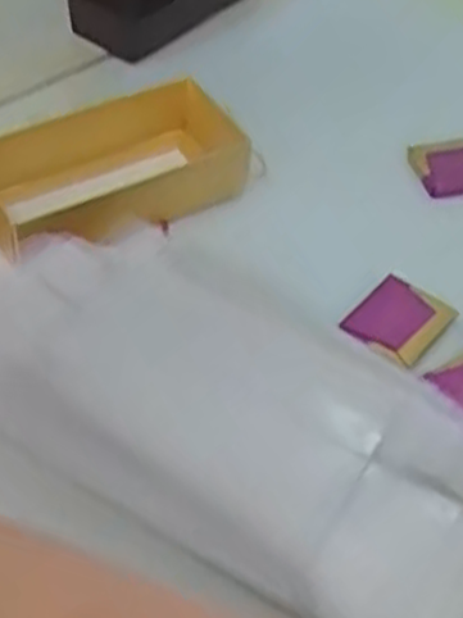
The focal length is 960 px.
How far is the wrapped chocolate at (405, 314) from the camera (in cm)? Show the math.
Endpoints: (362, 299), (434, 343)
Actual size ≈ 3.3 cm
Size in the image = √((434 − 362)² + (343 − 299)²) = 84 px
Distance from the camera = focal length × actual size / size in the image = 960 × 3.3 / 84 = 37.7 cm
